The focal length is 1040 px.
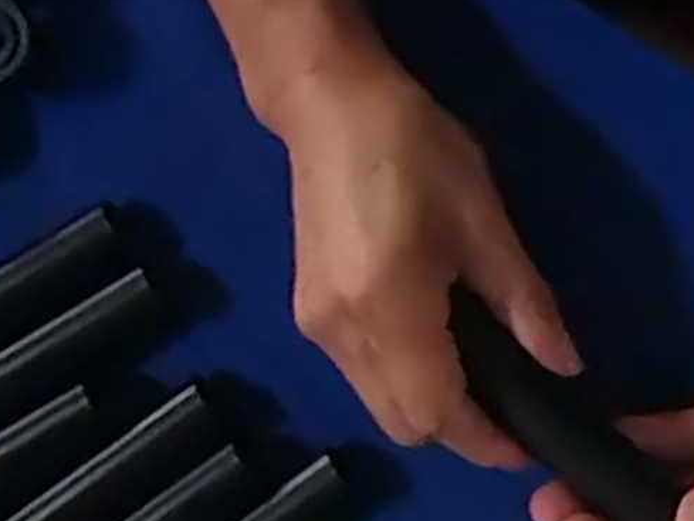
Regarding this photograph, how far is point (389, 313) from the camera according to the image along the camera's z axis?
1.024 feet

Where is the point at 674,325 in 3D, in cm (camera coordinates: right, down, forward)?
(12.3, 2.5, 38.1)

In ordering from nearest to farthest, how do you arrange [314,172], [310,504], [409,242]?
[409,242]
[314,172]
[310,504]

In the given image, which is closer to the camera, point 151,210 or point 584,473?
point 584,473

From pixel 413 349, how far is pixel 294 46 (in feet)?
0.364

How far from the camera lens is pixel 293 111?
0.360 meters

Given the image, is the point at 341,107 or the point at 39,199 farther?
the point at 39,199

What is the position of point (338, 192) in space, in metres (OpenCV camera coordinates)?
(-0.002, -0.022, 0.340)

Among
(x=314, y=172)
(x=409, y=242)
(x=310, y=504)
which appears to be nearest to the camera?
(x=409, y=242)

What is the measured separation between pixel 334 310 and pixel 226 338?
0.287ft

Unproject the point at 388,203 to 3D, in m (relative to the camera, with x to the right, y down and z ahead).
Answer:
(0.013, -0.018, 0.324)

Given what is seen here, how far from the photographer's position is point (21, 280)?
1.330 ft

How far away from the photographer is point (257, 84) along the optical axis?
37.6 cm

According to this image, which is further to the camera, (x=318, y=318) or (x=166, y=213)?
(x=166, y=213)

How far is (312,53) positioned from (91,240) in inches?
4.66

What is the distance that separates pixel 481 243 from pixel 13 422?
190 mm

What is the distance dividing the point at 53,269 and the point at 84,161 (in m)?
0.043

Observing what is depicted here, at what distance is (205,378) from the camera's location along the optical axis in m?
0.403

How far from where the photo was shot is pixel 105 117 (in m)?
0.419

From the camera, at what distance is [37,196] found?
0.409 meters

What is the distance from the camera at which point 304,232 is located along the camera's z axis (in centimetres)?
35.6

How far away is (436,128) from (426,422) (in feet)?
0.317

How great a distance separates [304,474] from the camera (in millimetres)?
395
